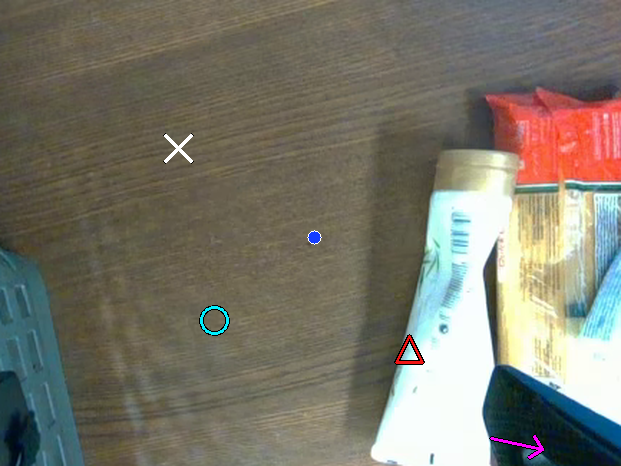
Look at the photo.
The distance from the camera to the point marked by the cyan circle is 13.4 in.
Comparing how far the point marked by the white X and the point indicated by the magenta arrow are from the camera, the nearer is the point indicated by the magenta arrow.
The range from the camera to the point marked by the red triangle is 12.5 in.
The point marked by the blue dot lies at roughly 13.5 in from the camera.
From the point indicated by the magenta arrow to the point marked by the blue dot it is 10.5 in.
